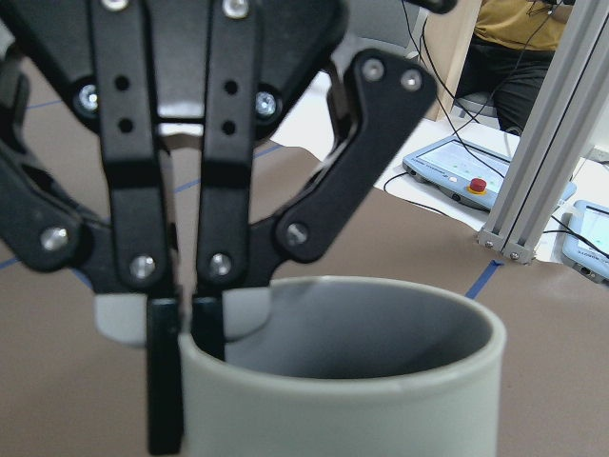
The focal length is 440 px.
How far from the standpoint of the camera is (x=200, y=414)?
0.10m

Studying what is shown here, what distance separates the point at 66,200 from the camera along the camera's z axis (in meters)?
0.10

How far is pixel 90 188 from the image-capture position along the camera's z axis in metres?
0.61

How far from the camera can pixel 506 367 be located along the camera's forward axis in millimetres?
419

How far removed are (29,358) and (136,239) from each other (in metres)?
0.37

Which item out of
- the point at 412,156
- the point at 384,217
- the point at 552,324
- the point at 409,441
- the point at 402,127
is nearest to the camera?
the point at 409,441

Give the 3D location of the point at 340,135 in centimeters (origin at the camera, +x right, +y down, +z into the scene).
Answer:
(0.9, -2.4, 11.6)

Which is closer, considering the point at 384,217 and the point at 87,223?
the point at 87,223

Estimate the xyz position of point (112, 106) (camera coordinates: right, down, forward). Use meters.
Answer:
(-0.041, -0.026, 0.093)

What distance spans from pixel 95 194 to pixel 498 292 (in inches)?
20.75

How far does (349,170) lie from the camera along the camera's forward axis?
0.352ft

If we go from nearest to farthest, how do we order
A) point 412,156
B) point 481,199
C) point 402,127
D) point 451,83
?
point 402,127, point 481,199, point 412,156, point 451,83

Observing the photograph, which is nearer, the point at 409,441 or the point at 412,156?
the point at 409,441

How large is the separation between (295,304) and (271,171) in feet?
1.82

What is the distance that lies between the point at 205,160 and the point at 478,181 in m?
0.81

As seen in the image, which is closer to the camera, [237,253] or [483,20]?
[237,253]

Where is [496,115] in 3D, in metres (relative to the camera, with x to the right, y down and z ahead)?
(0.627, -0.366, 1.448)

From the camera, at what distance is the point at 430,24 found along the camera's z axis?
3.648 feet

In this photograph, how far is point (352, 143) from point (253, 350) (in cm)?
7.8

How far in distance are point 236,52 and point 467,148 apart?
3.280 ft

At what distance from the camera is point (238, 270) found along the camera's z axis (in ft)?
0.34

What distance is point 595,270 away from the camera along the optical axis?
0.69 metres

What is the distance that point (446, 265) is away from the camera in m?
0.54
